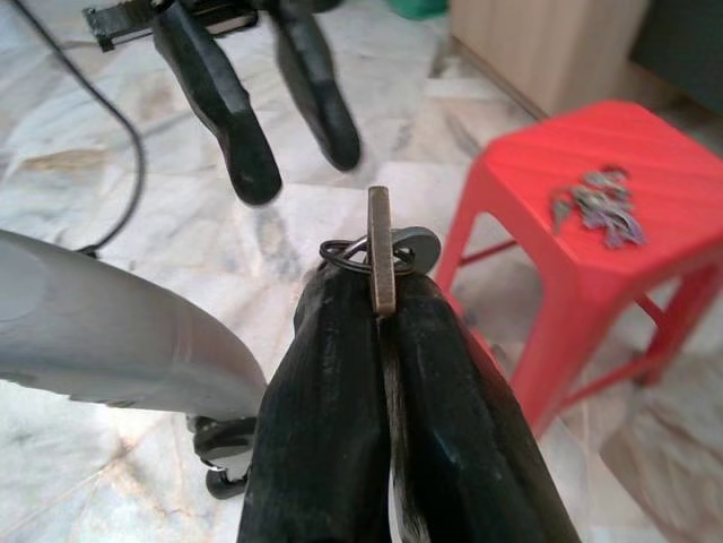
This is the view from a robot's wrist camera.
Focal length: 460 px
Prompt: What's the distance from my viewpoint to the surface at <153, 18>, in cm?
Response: Approximately 16.1 cm.

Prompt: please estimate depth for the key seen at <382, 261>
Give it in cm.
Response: Estimated at 7.9 cm.

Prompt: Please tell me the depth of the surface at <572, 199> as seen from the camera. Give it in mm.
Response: Depth: 546 mm.

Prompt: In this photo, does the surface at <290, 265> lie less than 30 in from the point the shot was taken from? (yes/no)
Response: no

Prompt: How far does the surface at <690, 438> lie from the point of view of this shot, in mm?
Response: Somewhere near 414 mm.

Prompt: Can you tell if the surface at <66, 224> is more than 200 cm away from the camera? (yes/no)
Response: no

